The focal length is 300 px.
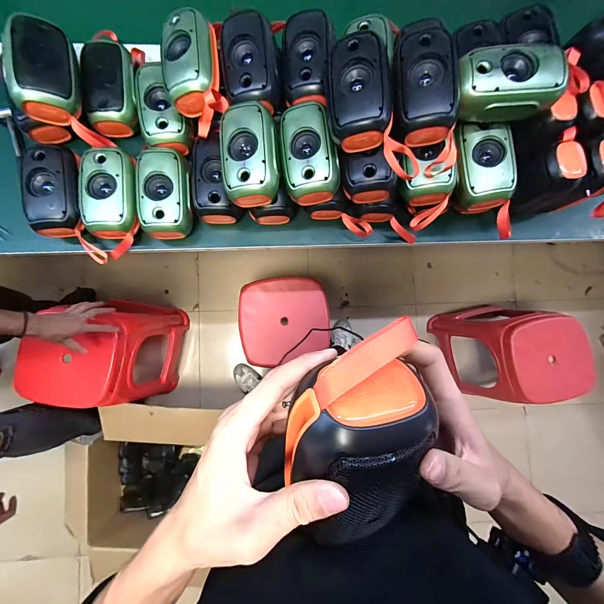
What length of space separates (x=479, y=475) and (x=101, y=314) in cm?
94.1

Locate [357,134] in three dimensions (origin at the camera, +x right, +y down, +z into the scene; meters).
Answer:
(0.086, -0.257, 0.455)

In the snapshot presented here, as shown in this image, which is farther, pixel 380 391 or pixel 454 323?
pixel 454 323

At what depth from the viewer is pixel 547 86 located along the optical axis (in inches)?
17.28

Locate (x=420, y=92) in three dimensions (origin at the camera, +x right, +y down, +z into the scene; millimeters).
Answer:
(179, -317, 450)

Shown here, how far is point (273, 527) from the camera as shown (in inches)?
6.27

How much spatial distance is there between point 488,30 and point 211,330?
1.286 meters

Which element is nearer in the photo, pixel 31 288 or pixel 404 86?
pixel 404 86

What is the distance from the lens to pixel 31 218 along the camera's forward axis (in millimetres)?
526

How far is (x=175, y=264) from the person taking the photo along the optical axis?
1.339 m

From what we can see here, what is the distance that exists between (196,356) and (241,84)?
1117 millimetres

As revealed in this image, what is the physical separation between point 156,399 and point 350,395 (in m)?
1.393

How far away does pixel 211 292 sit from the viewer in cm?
135.9

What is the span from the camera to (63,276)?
130.8cm

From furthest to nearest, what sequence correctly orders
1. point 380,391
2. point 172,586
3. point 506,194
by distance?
point 506,194
point 172,586
point 380,391

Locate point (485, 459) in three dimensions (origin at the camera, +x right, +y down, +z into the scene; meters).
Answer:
(0.126, 0.108, 0.203)

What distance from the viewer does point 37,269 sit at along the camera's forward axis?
1255 mm

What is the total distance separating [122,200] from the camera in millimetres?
543

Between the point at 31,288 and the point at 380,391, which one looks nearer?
the point at 380,391

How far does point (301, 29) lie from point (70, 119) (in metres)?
0.429

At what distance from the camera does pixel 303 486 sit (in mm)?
163

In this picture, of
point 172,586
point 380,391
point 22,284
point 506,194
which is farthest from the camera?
point 22,284

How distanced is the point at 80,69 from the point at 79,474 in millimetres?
1200
